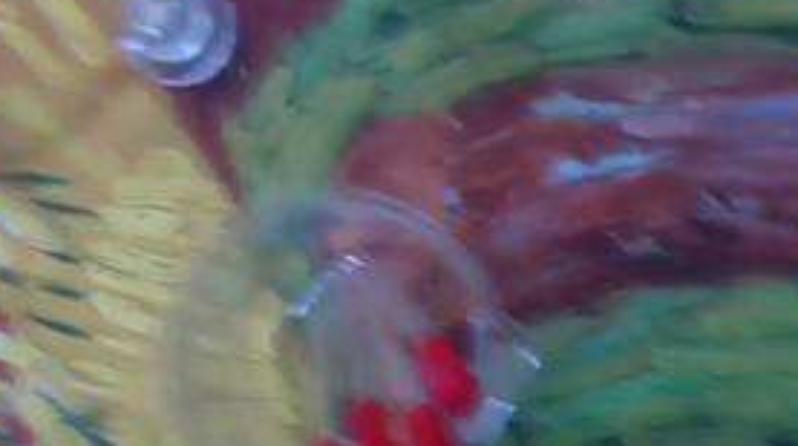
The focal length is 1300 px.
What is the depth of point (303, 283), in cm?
42.9
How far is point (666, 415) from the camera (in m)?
0.418
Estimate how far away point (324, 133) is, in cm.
42.9
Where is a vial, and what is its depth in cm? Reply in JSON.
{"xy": [177, 30], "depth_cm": 43.3}
